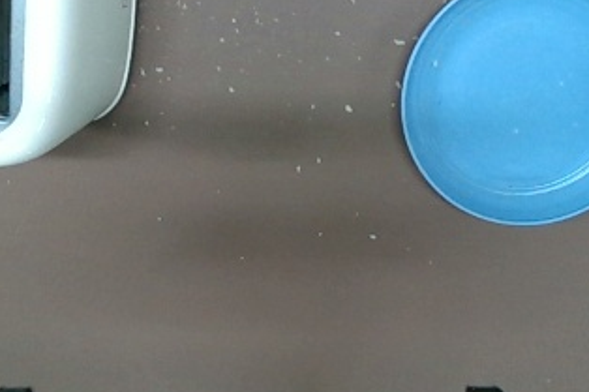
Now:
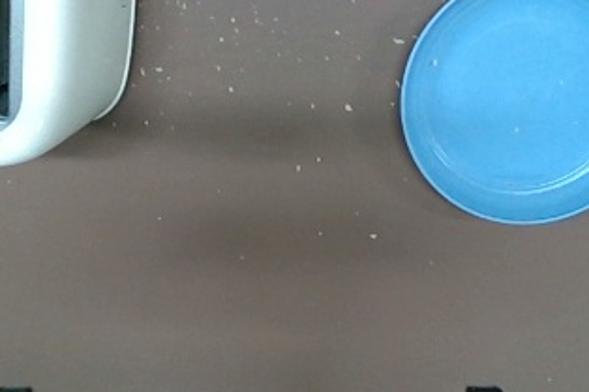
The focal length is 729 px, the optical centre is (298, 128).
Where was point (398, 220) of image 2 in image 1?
[398, 221]
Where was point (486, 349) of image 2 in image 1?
[486, 350]
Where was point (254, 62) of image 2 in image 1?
[254, 63]
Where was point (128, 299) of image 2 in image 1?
[128, 299]
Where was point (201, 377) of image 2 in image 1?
[201, 378]
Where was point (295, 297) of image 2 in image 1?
[295, 297]
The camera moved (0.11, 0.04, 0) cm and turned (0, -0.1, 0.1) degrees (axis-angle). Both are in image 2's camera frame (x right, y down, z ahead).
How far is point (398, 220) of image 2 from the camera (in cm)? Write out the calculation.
Same point in image 1: (398, 221)
Lens distortion: small
Corrected for the turn = (398, 221) rotated by (0, 0.1, -0.1) degrees = (399, 221)
Disparity in x = 399 - 398 = 1 px, too small to triangulate
Estimated depth ≈ 59.5 cm
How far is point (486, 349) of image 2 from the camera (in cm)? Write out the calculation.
Same point in image 1: (486, 350)
Lens distortion: small
Corrected for the turn = (486, 350) rotated by (0, 0.1, -0.1) degrees = (488, 350)
Disparity in x = 488 - 486 = 2 px, too small to triangulate
Estimated depth ≈ 62.2 cm
